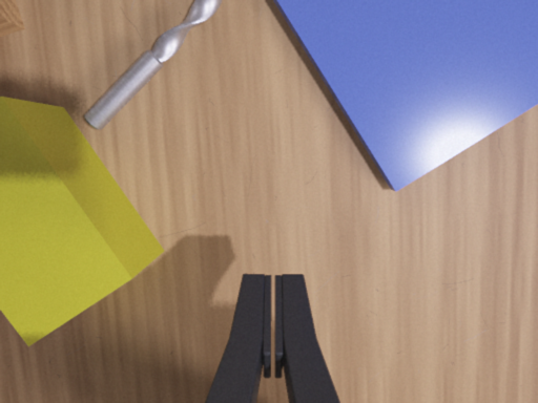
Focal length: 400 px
What advance is still needed to bring the fingertips level with the block at 60,221?
A: 23 millimeters
B: 37 millimeters
Answer: A
The drill bit at 147,65 — how far ahead of the fingertips along the approach axis?
A: 74 millimeters
B: 35 millimeters
Answer: A
You're trying to reach the drill bit at 147,65. Move left or right?
A: right
B: left
Answer: B
Left or right of the gripper: the block at 60,221?
A: right
B: left
Answer: B
Tell me whether the jaws would still fall short of pixel 82,325 once pushed 53 millimeters along their axis.
A: Yes
B: No
Answer: B
